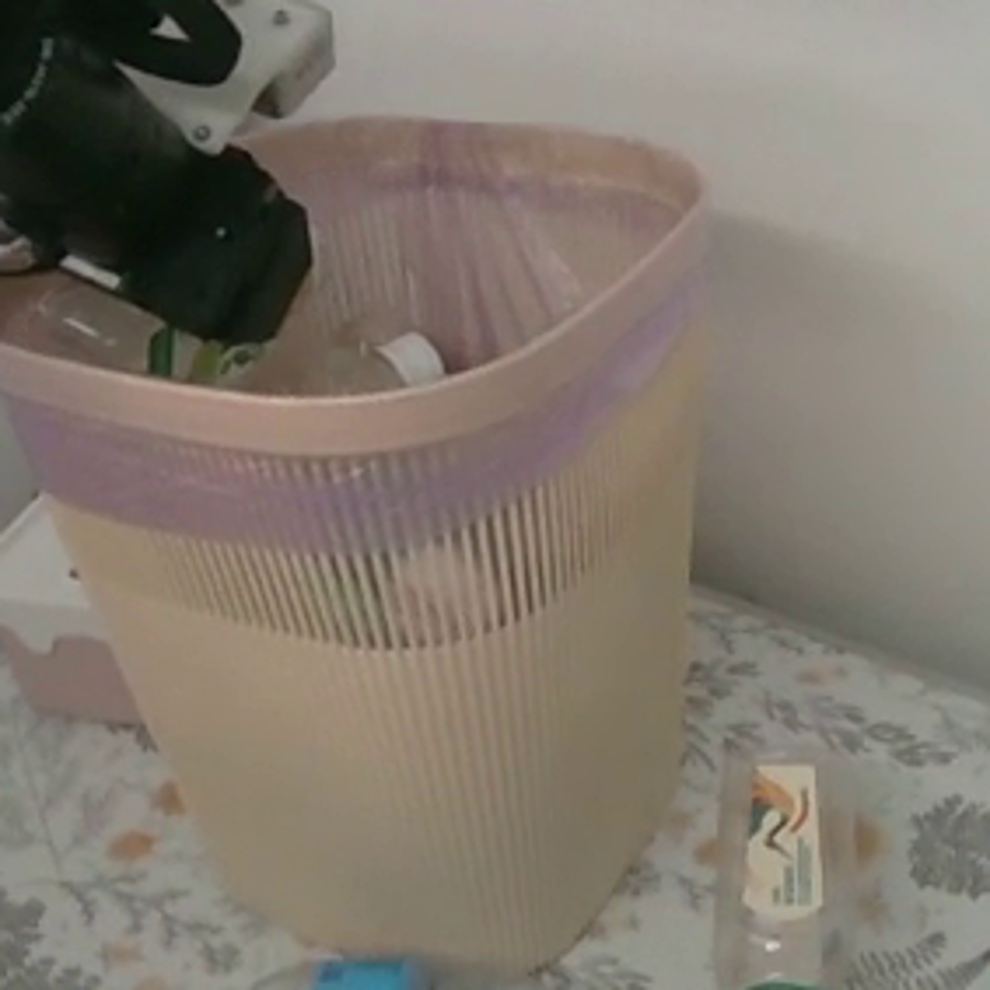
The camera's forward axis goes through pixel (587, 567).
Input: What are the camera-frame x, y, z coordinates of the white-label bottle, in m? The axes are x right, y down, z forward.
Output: (0.078, 0.117, 0.568)
